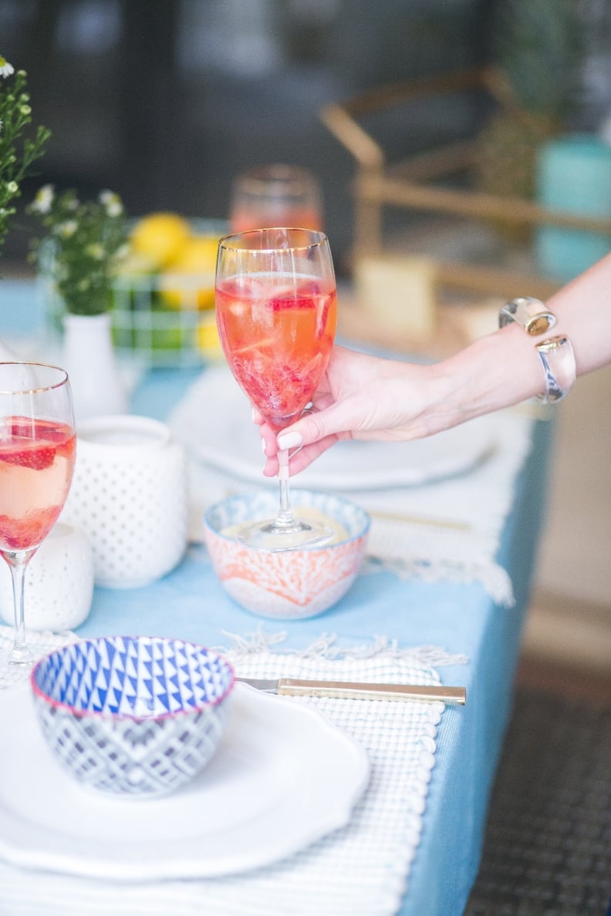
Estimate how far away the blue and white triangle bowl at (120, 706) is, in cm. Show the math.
Edges: (31, 685), (234, 685)
Real size: about 11.8 cm
Size in the image = 234 - 31 = 203 px
Focal length: about 1990 px
Depth = focal length * real size / size in the image = 1990 * 11.8 / 203 = 115.7 cm
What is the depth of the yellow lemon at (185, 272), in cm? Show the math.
Edges: (193, 235), (192, 310)
Real size: about 7.4 cm
Size in the image = sqrt((193 - 192)^2 + (310 - 235)^2) = 75 px
Depth = focal length * real size / size in the image = 1990 * 7.4 / 75 = 196.3 cm
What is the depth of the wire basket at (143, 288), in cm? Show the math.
Edges: (43, 288), (214, 288)
Real size: about 16.6 cm
Size in the image = 214 - 43 = 171 px
Depth = focal length * real size / size in the image = 1990 * 16.6 / 171 = 193.2 cm
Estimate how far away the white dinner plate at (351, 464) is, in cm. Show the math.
Edges: (172, 413), (470, 471)
Real size: about 25.9 cm
Size in the image = sqrt((470 - 172)^2 + (471 - 413)^2) = 304 px
Depth = focal length * real size / size in the image = 1990 * 25.9 / 304 = 169.5 cm
